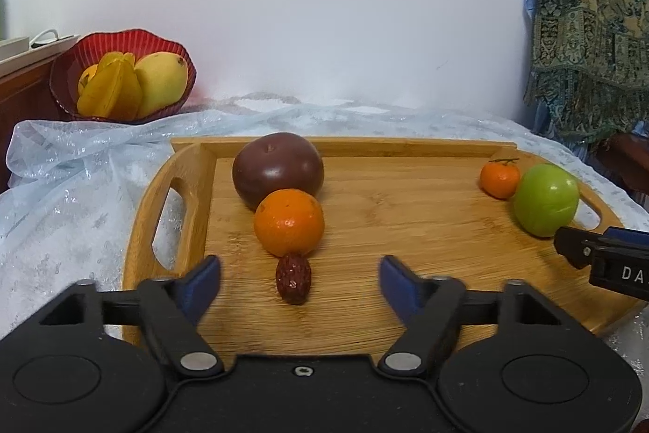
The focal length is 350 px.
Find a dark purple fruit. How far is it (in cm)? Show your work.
Pixel: (280, 161)
Edge pixels: (232, 179), (320, 158)
Size in pixels = sqrt((320 - 232)^2 + (179 - 158)^2) = 90 px
Actual size ≈ 6.4 cm
Distance from the camera = focal length * actual size / size in pixels = 350 * 6.4 / 90 = 24.9 cm
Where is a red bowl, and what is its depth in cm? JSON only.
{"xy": [88, 51], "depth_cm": 45.0}
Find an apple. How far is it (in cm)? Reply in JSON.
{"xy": [547, 196], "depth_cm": 21.9}
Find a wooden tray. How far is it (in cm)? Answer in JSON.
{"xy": [410, 198], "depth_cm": 28.1}
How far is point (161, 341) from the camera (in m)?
0.066
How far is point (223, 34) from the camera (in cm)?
57.8
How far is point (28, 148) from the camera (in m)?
0.287
